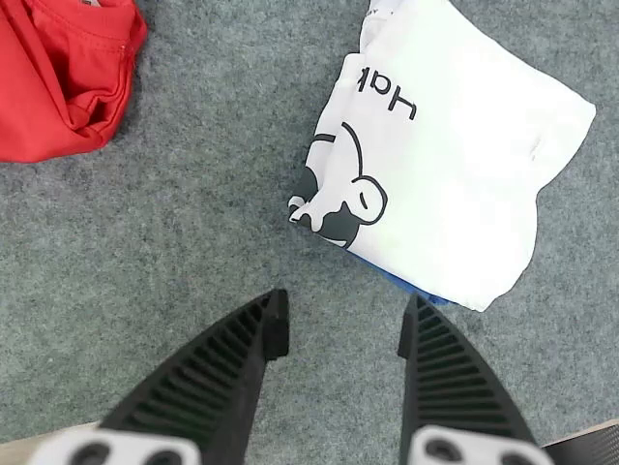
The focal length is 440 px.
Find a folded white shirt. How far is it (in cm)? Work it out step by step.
Pixel: (456, 173)
Edge pixels: (386, 272), (491, 39)
Size in the image = sqrt((491 - 386)^2 + (272 - 39)^2) = 256 px
Real size ≈ 15.5 cm
Distance = focal length * real size / size in the image = 440 * 15.5 / 256 = 26.6 cm
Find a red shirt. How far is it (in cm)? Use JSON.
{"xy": [58, 87], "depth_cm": 22.3}
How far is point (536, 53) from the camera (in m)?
0.32
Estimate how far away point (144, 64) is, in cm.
26.1
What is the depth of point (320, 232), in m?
0.24
